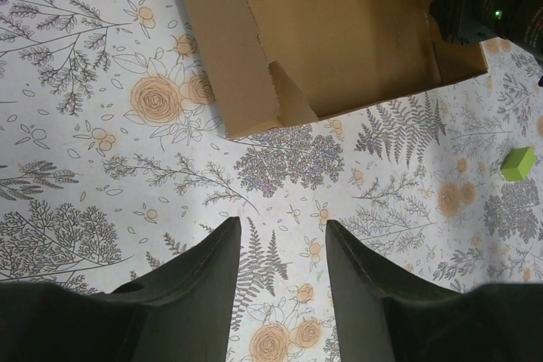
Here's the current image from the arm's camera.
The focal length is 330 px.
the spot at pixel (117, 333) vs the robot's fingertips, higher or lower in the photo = Lower.
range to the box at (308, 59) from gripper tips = 23.1 centimeters.
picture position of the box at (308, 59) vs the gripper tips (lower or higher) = Higher.
